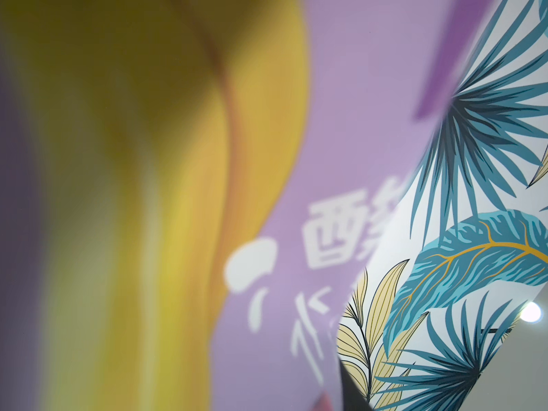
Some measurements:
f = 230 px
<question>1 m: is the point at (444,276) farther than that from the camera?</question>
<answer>No</answer>
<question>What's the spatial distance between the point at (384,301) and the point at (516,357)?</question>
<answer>0.426 m</answer>
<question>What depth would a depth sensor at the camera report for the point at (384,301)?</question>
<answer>0.608 m</answer>
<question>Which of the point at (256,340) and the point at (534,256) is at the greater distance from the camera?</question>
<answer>The point at (534,256)</answer>
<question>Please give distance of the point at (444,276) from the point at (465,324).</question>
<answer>0.157 m</answer>
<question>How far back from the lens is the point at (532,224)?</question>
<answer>0.599 m</answer>
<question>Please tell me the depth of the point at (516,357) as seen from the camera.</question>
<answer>0.676 m</answer>
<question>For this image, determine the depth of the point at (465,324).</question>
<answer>0.647 m</answer>
